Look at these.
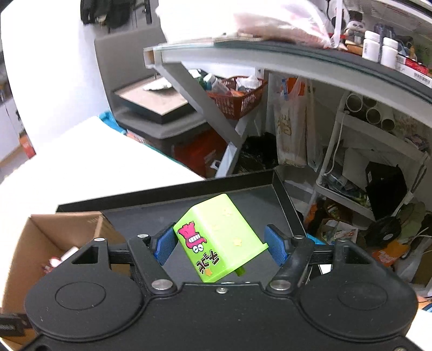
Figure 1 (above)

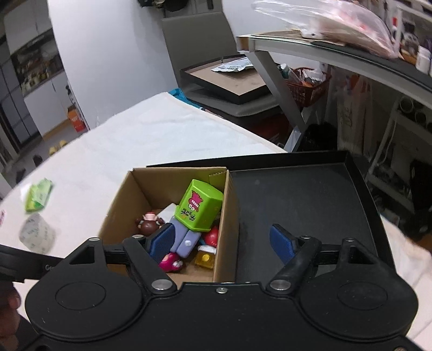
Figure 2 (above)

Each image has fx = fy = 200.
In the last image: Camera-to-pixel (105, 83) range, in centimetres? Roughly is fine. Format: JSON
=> {"estimate_cm": 122}
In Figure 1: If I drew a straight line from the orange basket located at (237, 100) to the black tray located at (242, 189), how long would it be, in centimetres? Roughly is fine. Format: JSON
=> {"estimate_cm": 29}
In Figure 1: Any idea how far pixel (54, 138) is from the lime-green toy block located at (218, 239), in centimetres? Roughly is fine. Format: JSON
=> {"estimate_cm": 166}
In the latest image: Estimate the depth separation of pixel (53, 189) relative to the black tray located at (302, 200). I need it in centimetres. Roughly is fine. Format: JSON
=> {"estimate_cm": 12}
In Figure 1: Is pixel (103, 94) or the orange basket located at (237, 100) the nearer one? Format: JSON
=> {"estimate": "orange basket located at (237, 100)"}
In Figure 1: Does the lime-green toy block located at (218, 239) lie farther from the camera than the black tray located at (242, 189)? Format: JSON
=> {"estimate": false}
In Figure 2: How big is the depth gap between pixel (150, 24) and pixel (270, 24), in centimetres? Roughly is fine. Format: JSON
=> {"estimate_cm": 48}
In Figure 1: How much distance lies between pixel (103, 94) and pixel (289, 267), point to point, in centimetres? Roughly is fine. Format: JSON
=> {"estimate_cm": 173}
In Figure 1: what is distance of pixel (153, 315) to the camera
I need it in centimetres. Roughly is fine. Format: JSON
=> {"estimate_cm": 4}
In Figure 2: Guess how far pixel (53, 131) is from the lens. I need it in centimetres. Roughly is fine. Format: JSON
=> {"estimate_cm": 185}
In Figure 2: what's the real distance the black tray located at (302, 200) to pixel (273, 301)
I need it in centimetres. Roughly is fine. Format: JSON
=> {"estimate_cm": 28}
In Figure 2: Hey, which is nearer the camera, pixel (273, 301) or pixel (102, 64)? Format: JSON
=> {"estimate": "pixel (273, 301)"}
